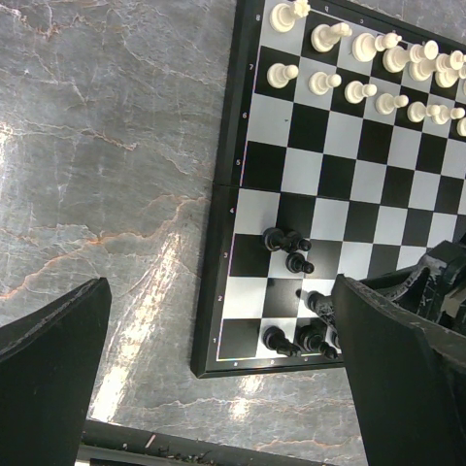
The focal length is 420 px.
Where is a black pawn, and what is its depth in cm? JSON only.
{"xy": [275, 340], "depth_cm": 32.0}
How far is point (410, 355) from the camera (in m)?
0.09
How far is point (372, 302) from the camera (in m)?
0.11
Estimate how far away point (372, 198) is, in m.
0.34
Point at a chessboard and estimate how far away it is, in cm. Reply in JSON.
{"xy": [349, 175], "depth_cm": 32.6}
